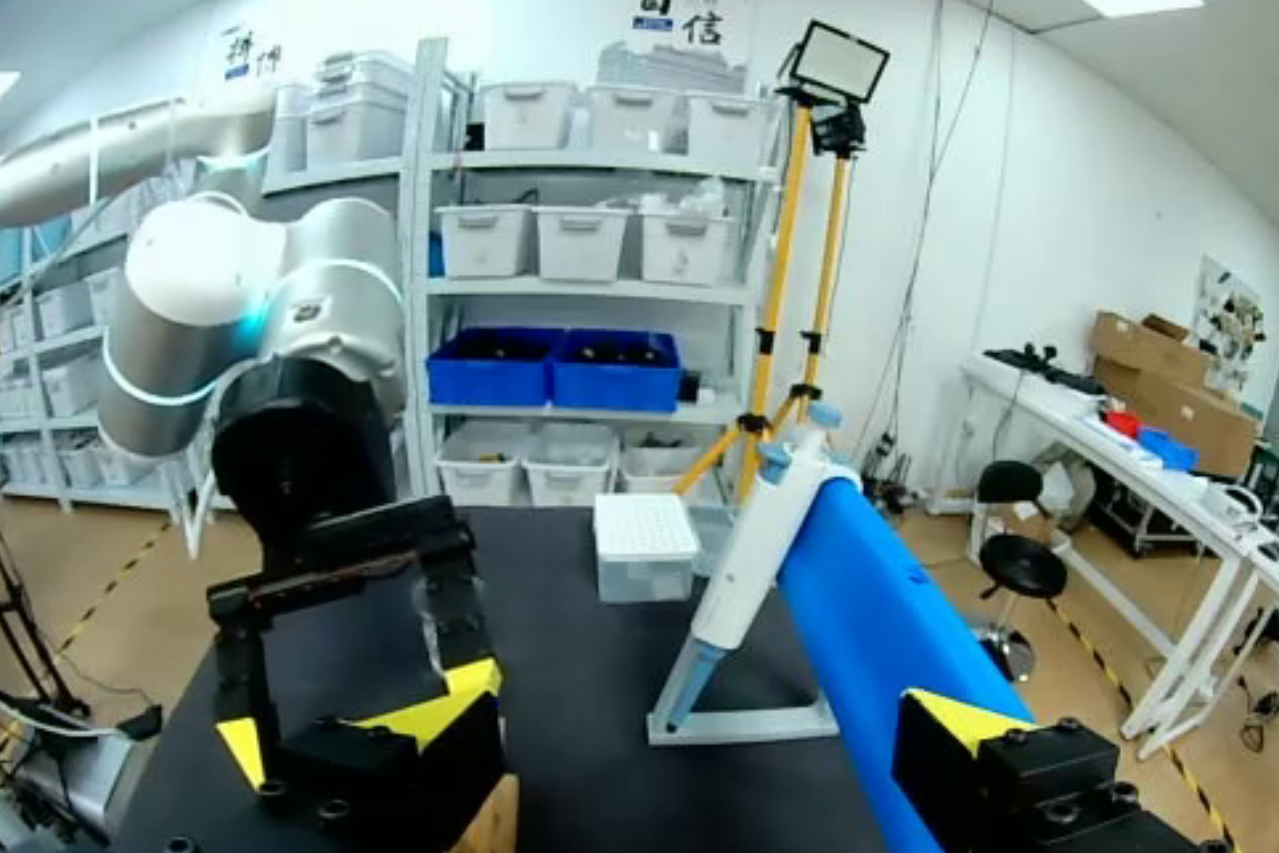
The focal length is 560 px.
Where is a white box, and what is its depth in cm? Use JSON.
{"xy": [642, 547], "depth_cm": 58.0}
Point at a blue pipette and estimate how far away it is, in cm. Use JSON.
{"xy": [758, 544], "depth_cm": 28.6}
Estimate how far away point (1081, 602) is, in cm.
199.5
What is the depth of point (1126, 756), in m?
1.239
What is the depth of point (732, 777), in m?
0.406
